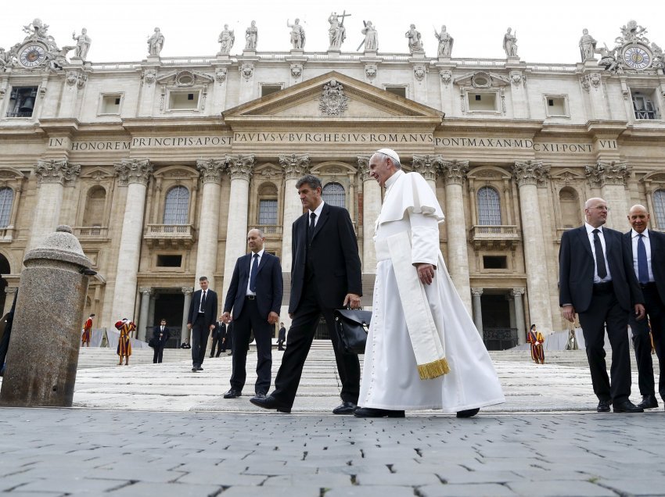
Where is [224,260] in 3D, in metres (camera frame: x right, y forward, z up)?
(-5.67, 27.47, -0.63)

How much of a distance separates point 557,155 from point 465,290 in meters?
9.68

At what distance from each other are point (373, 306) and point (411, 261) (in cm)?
58

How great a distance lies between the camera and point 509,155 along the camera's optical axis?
28.7m

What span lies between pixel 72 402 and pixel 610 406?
554 cm

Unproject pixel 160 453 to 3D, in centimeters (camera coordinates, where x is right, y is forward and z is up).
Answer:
(-76, 232, -91)

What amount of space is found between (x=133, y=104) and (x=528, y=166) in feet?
73.7

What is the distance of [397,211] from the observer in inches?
185

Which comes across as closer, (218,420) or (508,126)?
(218,420)

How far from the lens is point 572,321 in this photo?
589cm

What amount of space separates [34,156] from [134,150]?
235 inches

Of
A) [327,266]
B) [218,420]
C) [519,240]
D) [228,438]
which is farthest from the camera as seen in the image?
[519,240]

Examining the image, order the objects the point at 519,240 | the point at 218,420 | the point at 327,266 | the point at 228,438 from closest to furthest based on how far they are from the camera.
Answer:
1. the point at 228,438
2. the point at 218,420
3. the point at 327,266
4. the point at 519,240

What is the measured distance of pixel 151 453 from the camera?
7.61 ft

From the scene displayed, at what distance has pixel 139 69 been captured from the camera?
30.8 m

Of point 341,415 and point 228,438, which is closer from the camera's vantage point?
point 228,438

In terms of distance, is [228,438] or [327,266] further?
[327,266]

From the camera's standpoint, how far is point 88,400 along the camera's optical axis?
589 cm

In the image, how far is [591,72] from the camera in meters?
30.2

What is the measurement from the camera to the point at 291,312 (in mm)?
5047

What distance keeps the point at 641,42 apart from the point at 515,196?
44.8ft

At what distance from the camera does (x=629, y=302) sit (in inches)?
209

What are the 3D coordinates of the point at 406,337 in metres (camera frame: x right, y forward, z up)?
(0.63, 4.44, -0.75)
